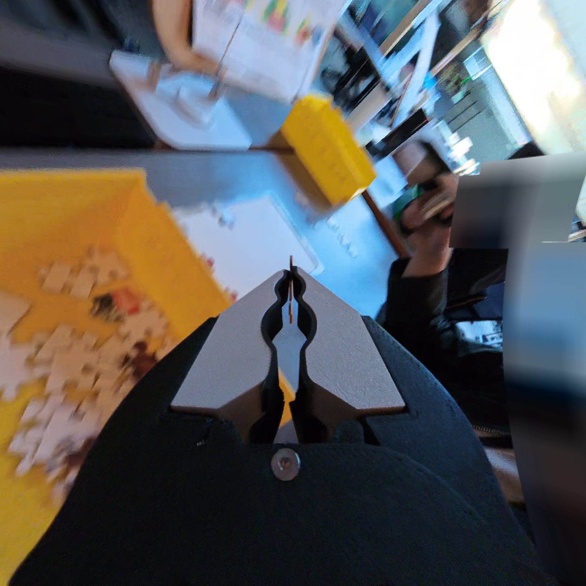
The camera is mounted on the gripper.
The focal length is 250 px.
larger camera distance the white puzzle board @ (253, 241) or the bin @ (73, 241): The white puzzle board
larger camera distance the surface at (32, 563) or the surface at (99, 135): The surface at (99, 135)
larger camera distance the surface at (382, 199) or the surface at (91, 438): The surface at (382, 199)
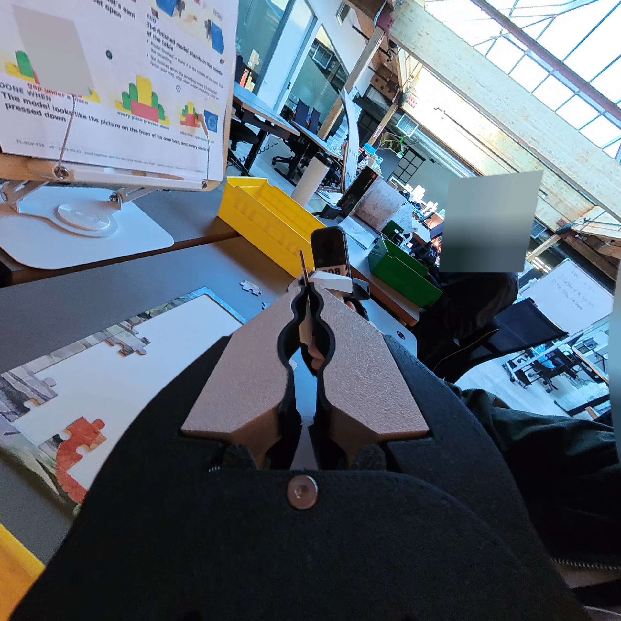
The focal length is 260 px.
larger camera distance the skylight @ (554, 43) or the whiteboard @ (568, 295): The skylight
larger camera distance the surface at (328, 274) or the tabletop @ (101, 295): The tabletop @ (101, 295)
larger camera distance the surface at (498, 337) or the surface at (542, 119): The surface at (542, 119)
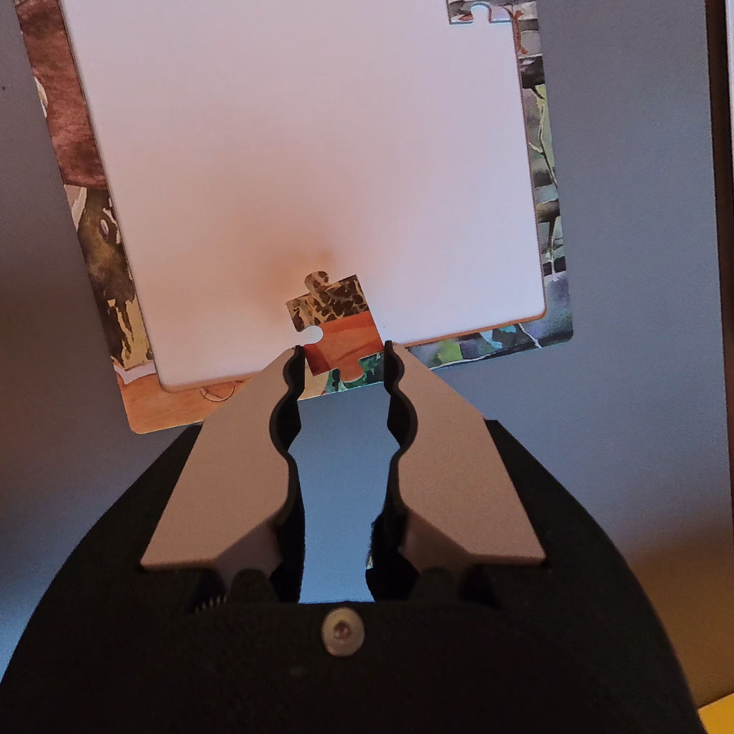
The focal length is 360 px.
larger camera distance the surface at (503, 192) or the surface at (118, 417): The surface at (503, 192)
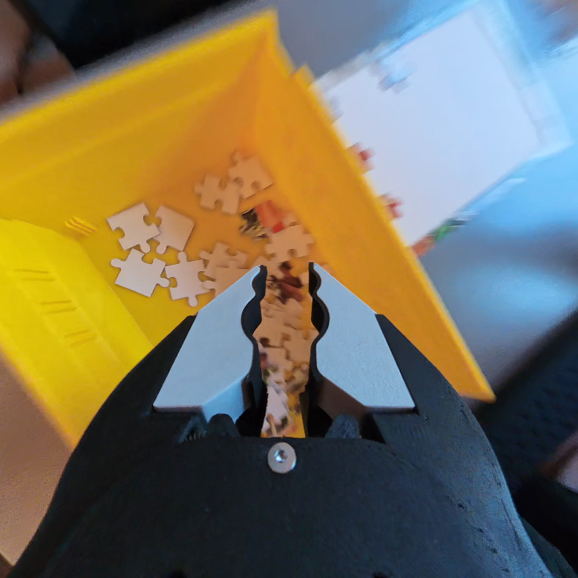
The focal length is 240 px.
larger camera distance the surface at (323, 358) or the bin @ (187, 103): The bin @ (187, 103)
